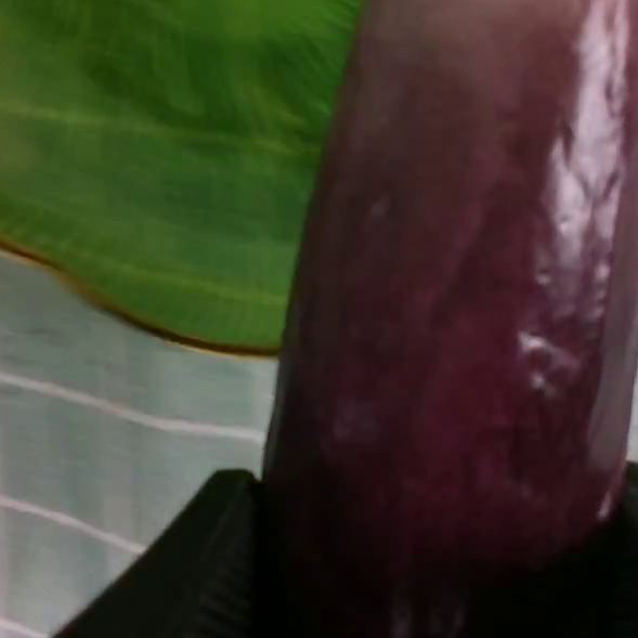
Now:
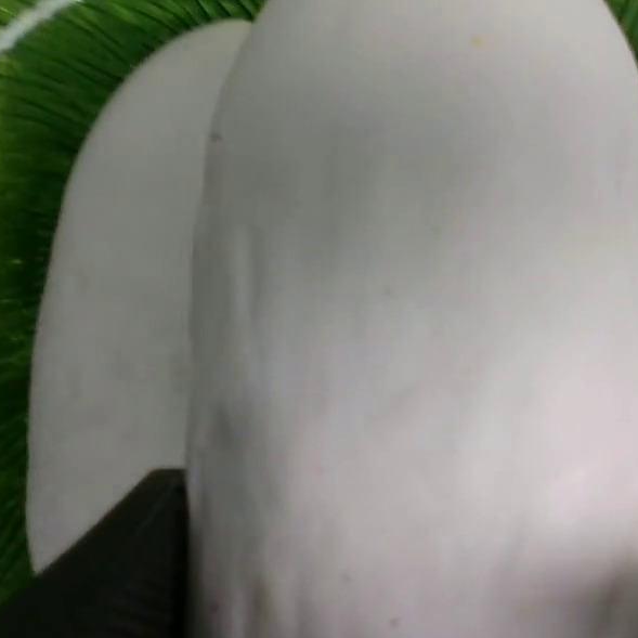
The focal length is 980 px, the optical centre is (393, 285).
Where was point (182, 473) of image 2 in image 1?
on the gripper
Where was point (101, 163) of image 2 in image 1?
out of view
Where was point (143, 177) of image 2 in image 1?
out of view
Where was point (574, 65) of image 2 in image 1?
out of view
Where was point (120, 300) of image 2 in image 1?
out of view
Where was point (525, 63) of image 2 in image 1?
out of view
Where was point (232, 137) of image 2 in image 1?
out of view
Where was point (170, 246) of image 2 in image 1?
out of view
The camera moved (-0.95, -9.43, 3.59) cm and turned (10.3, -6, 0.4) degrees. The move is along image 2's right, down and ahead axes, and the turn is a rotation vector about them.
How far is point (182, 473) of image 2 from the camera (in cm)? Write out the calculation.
Same point in image 1: it moves with the camera, so can't triangulate
Depth ≈ 11.3 cm
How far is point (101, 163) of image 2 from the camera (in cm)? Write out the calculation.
Same point in image 1: out of view, so can't triangulate
Depth ≈ 17.2 cm
